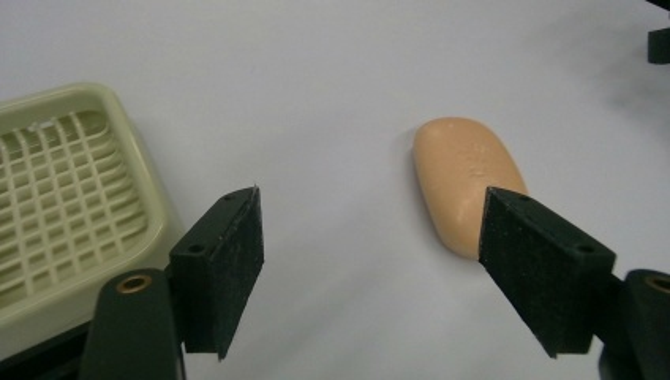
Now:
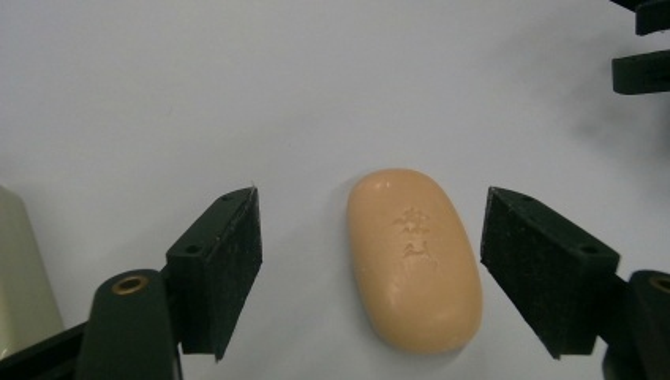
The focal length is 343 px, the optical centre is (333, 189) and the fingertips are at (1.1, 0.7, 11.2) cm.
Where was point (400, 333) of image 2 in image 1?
[466, 241]
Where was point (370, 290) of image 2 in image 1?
[440, 207]
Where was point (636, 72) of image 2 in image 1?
[666, 45]
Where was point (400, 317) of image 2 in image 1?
[466, 228]
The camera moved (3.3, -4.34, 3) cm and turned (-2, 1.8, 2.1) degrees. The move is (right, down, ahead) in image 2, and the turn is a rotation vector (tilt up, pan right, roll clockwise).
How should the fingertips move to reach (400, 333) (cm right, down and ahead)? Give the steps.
Same point in image 1: (466, 241)
Lens distortion: small
Corrected for the turn = (466, 241) rotated by (2, -1.8, -2.1) degrees = (455, 224)
Parallax in y = 224 - 333 = -109 px
Pixels from centre = 224 - 189 = 35 px
Depth = (focal length × move down - pixels from centre × move ahead) / parallax = (343 × (-4.34) - 35 × 3) / (-109) = (-1488.62 - 105) / (-109) = -1593.62 / (-109) = 14.6 cm
Right of the camera = (x - centre x) × depth / focal length = (400 - 333) × 14.6 / 343 = 2.9 cm
Down from the camera = (y - centre y) × depth / focal length = (333 - 189) × 14.6 / 343 = 6.1 cm
Offset = (right, down, depth) - fingertips = (2.9, 6.1, 14.6) - (1.1, 0.7, 11.2) = (1.8, 5.4, 3.4) cm
Would the fingertips close on that exact spot? no
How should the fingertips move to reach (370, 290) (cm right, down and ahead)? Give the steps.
Same point in image 1: (440, 207)
Lens distortion: small
Corrected for the turn = (440, 207) rotated by (2, -1.8, -2.1) degrees = (429, 191)
Parallax in y = 191 - 290 = -99 px
Pixels from centre = 191 - 189 = 2 px
Depth = (focal length × move down - pixels from centre × move ahead) / parallax = (343 × (-4.34) - 2 × 3) / (-99) = (-1488.62 - 6) / (-99) = -1494.62 / (-99) = 15.1 cm
Right of the camera = (x - centre x) × depth / focal length = (370 - 333) × 15.1 / 343 = 1.6 cm
Down from the camera = (y - centre y) × depth / focal length = (290 - 189) × 15.1 / 343 = 4.4 cm
Offset = (right, down, depth) - fingertips = (1.6, 4.4, 15.1) - (1.1, 0.7, 11.2) = (0.5, 3.7, 3.9) cm
Would the fingertips close on that exact spot? no
